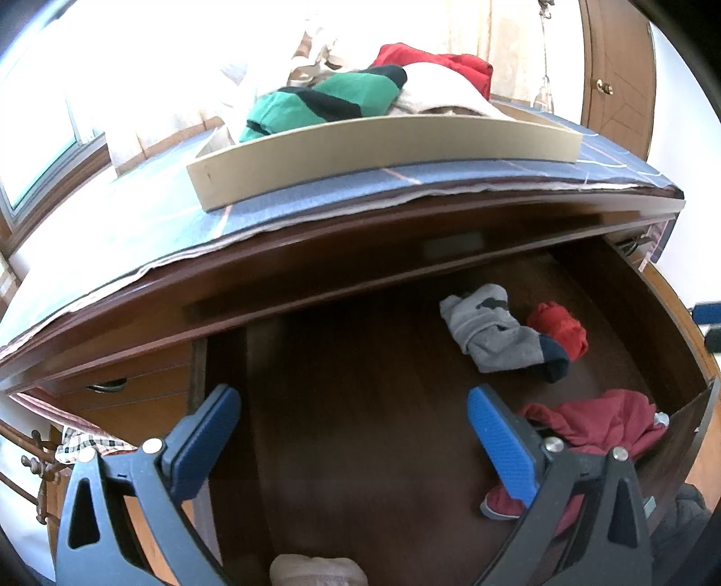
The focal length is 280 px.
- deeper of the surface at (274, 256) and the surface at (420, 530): The surface at (420, 530)
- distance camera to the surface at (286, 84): 6.3 inches
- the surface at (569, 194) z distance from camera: 5.1 inches
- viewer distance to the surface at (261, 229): 4.4 inches
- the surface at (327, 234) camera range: 4.4 inches
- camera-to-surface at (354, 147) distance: 5.1 inches
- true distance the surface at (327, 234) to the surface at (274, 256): 1.0 inches
